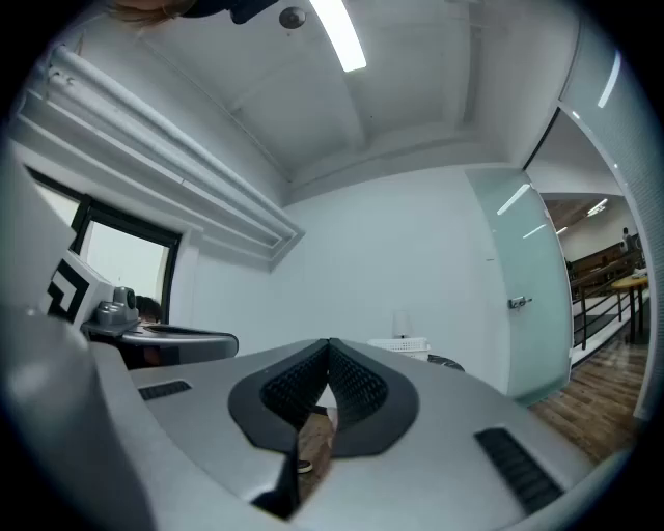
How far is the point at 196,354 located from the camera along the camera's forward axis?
0.311 ft

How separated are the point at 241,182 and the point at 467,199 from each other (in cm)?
204.9

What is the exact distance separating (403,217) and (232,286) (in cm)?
190.8

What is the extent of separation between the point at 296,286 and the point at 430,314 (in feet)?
4.52

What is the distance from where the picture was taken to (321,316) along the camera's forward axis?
60.83 inches

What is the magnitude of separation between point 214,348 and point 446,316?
1.49 m

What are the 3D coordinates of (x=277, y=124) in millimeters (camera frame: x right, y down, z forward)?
(-765, -1947, 1709)

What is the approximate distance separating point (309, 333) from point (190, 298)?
1165 millimetres

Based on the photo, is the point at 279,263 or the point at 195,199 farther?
the point at 279,263

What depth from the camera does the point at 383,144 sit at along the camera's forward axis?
189.2 centimetres

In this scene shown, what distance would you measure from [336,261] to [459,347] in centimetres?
138.0

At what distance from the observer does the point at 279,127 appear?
1.74m

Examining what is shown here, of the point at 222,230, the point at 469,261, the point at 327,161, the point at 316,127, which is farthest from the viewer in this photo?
the point at 327,161

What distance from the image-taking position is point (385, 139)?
189.7 centimetres

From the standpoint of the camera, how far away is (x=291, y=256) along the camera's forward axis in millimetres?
1892

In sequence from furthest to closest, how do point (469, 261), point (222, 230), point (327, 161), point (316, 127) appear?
point (327, 161), point (316, 127), point (222, 230), point (469, 261)

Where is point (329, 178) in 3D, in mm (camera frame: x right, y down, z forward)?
(-39, -1254, 2157)

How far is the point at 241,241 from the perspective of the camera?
1.71 metres

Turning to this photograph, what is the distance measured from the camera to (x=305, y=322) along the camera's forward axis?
5.254ft

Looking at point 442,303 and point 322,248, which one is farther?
point 322,248

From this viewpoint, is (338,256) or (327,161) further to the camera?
(327,161)

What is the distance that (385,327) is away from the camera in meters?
1.28

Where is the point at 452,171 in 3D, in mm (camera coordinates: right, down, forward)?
(1319, -1005, 1315)
